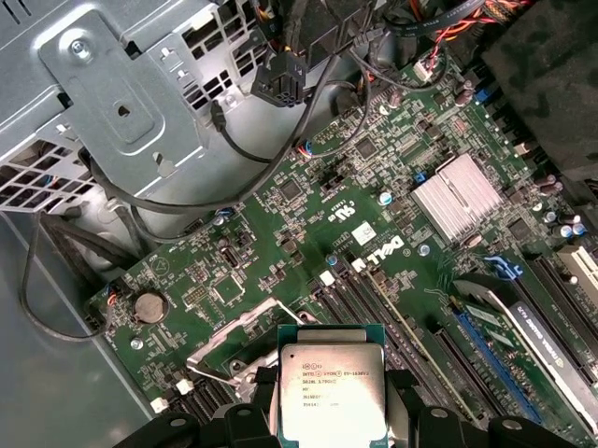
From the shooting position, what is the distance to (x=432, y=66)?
9.57 inches

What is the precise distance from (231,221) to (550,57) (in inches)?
7.95

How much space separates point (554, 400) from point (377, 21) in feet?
0.73

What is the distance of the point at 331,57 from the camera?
0.23 meters

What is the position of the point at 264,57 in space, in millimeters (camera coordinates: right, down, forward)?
(-21, -107, 229)

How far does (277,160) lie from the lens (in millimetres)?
243

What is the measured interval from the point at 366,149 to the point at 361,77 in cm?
5.3

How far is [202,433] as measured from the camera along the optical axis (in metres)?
0.10

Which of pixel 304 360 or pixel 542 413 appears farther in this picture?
pixel 542 413

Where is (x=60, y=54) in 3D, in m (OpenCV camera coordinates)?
(-0.111, -0.081, 0.169)

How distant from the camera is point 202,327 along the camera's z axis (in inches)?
9.81

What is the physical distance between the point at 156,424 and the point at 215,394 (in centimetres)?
15.6

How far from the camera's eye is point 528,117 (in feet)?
0.71

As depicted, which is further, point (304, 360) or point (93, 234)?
point (93, 234)

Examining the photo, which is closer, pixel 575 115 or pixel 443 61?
pixel 575 115

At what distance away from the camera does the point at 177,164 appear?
17.0 cm

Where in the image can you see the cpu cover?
(245,322)

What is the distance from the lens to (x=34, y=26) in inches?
6.69
